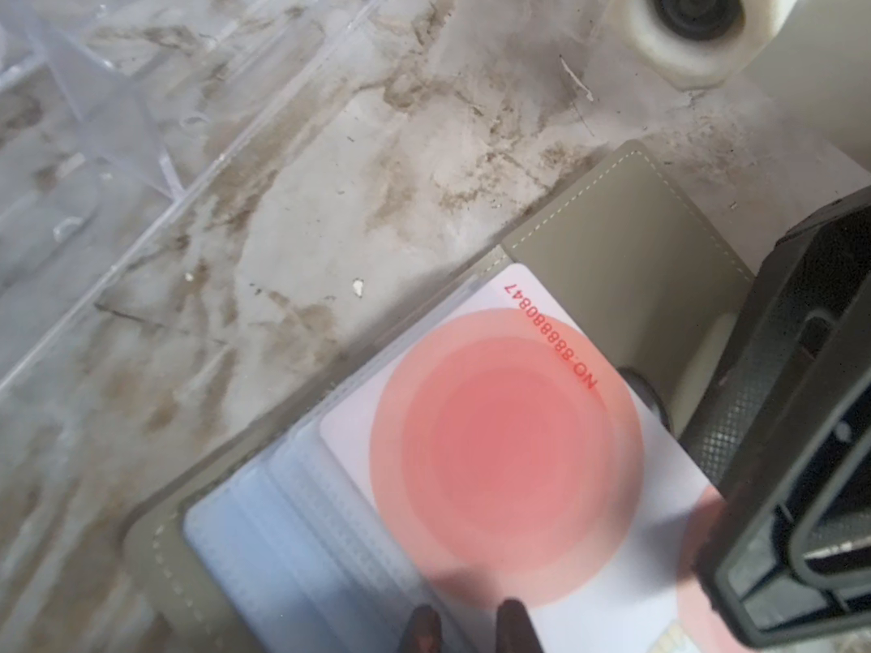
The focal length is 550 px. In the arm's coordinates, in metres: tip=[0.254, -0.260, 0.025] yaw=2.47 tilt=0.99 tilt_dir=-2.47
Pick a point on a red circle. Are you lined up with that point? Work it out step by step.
Red circle: pixel (509, 458)
Spot straight below the gripper: (468, 632)
Offset right in the image ≈ 0.006 m
Offset up in the image ≈ 0.028 m
Image right, in the arm's axes = (cos(yaw), sin(yaw)) = (cos(2.47), sin(2.47)) = (-0.783, 0.622)
Image up, in the arm's axes = (-sin(yaw), cos(yaw)) = (-0.622, -0.783)
Move = offset right * image right + offset up * image up = 0.006 * (-0.783, 0.622) + 0.028 * (-0.622, -0.783) = (-0.022, -0.018) m
New position = tip + move = (0.254, -0.260) + (-0.022, -0.018) = (0.232, -0.278) m
Distance to move = sqrt((-0.022)^2 + (-0.018)^2) = 0.028 m
Lined up (within 0.02 m)? 0.028 >= 0.02, so no
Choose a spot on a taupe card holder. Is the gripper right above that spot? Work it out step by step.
Taupe card holder: pixel (619, 221)
Spot straight below the gripper: (468, 632)
Offset right in the image ≈ 0.052 m
Offset up in the image ≈ 0.104 m
Image right, in the arm's axes = (cos(yaw), sin(yaw)) = (cos(2.47), sin(2.47)) = (-0.783, 0.622)
Image up, in the arm's axes = (-sin(yaw), cos(yaw)) = (-0.622, -0.783)
Move = offset right * image right + offset up * image up = 0.052 * (-0.783, 0.622) + 0.104 * (-0.622, -0.783) = (-0.105, -0.049) m
New position = tip + move = (0.254, -0.260) + (-0.105, -0.049) = (0.149, -0.309) m
Distance to move = sqrt((-0.105)^2 + (-0.049)^2) = 0.116 m
Lined up (within 0.02 m)? 0.116 >= 0.02, so no
